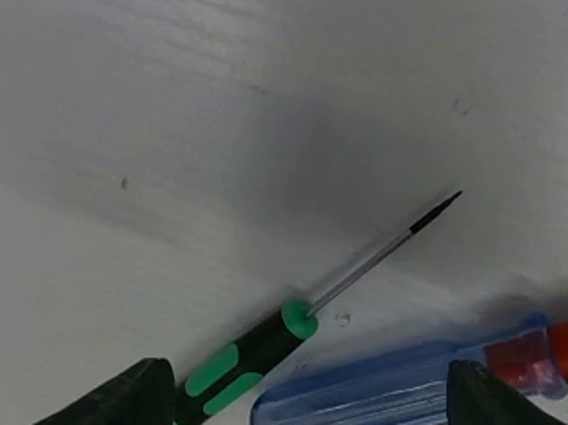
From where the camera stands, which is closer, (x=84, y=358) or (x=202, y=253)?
(x=202, y=253)

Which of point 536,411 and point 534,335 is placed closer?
point 536,411

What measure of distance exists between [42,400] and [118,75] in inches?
4.33

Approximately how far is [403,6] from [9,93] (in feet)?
0.291

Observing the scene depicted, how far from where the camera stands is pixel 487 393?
0.114 meters

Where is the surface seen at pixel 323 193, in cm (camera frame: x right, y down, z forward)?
(0.9, -0.4, 16.0)

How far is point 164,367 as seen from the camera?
0.147 meters

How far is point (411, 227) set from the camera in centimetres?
15.9

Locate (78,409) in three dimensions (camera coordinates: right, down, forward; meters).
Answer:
(-0.032, 0.031, 0.111)

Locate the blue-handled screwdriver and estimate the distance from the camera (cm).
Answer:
(385, 391), 17.0 cm

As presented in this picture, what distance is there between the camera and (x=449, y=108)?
0.145m

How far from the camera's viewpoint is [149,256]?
0.179 meters

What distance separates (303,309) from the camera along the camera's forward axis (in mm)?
174

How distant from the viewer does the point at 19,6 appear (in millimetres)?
155

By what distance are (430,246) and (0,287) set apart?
0.116 m

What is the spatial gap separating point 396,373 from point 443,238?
36mm

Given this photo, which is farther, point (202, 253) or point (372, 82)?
point (202, 253)

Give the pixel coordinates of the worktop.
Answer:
(113, 31)

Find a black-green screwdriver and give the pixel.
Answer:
[244, 358]

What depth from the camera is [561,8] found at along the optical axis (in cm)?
13.2
